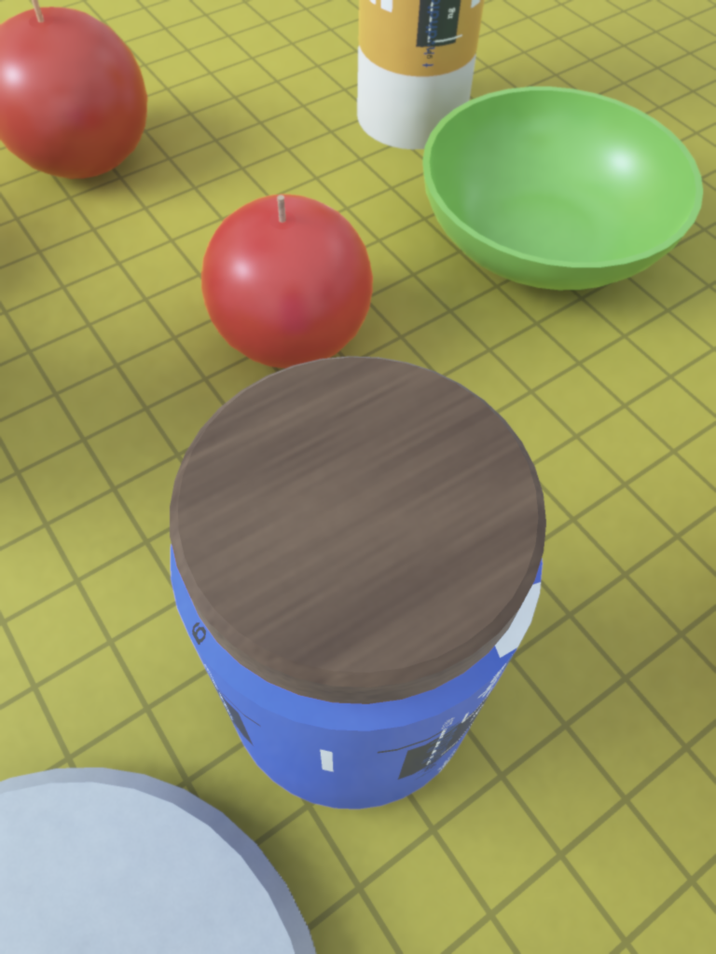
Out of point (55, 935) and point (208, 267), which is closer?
point (55, 935)

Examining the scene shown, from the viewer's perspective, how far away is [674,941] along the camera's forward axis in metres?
0.222

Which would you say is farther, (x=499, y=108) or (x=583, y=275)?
(x=499, y=108)

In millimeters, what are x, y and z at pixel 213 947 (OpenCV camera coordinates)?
(-38, 125, 204)

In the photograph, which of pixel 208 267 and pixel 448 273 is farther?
pixel 448 273

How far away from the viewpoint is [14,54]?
1.093ft

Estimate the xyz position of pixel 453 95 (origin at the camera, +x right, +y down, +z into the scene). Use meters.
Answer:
(0.048, -0.193, 0.388)

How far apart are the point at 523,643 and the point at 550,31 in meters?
0.392

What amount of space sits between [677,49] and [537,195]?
0.172m

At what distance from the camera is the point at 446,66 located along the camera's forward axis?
37.1 centimetres

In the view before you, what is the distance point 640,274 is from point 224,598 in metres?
0.298

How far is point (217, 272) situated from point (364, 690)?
198 mm

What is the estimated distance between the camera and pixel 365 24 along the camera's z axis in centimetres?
36.8

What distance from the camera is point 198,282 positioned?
35.4cm

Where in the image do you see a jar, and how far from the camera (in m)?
[355, 570], 0.142 m

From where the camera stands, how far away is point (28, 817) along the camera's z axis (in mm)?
219

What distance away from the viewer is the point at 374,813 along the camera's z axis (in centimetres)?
23.8

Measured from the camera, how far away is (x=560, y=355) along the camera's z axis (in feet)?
1.100
